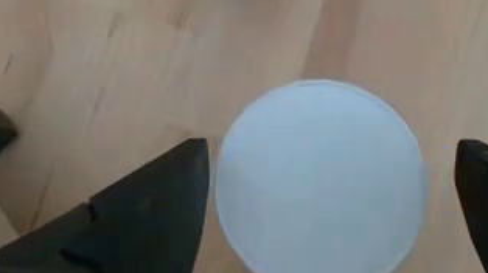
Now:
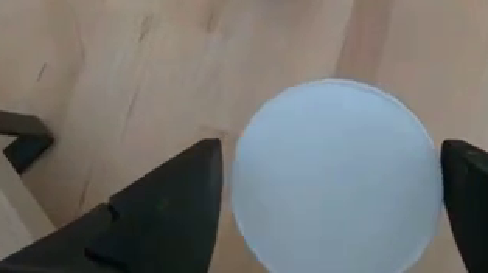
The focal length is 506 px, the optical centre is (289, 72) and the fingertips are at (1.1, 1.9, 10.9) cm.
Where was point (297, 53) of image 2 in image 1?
[266, 53]
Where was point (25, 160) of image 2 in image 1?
out of view
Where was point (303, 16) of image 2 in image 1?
[273, 16]
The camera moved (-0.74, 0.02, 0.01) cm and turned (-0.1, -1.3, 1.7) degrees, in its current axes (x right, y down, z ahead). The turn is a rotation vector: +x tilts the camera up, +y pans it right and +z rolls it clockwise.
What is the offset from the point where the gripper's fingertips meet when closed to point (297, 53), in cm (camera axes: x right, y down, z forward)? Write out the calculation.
In image 1: (266, 53)
Lens distortion: small
Corrected for the turn = (266, 53) rotated by (0.1, 1.3, -1.7) degrees = (277, 53)
Disparity in x = 277 − 297 = -20 px
Pixels from centre = 277 − 289 = -12 px
Depth = (focal length × move right − pixels from centre × move ahead) / disparity = (506 × (-0.74) − (-12) × 0.01) / (-20) = (-374.44 − (-0.12)) / (-20) = -374.32 / (-20) = 18.7 cm
Right of the camera = (x − centre x) × depth / focal length = (297 − 289) × 18.7 / 506 = 0.3 cm
Down from the camera = (y − centre y) × depth / focal length = (53 − 72) × 18.7 / 506 = -0.7 cm
From the fingertips = (right, down, depth) − fingertips = (0.3, -0.7, 18.7) − (1.1, 1.9, 10.9) = (-0.8, -2.6, 7.8) cm
Between the fingers? no
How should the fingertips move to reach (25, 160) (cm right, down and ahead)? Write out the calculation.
In image 1: out of view, so can't triangulate
Estimated depth ≈ 17.6 cm
Right of the camera = (x − centre x) × depth / focal length = (25 − 289) × 17.6 / 506 = -9.2 cm
Down from the camera = (y − centre y) × depth / focal length = (160 − 72) × 17.6 / 506 = 3.1 cm
From the fingertips = (right, down, depth) − fingertips = (-9.2, 3.1, 17.6) − (1.1, 1.9, 10.9) = (-10.3, 1.2, 6.7) cm
Between the fingers? no
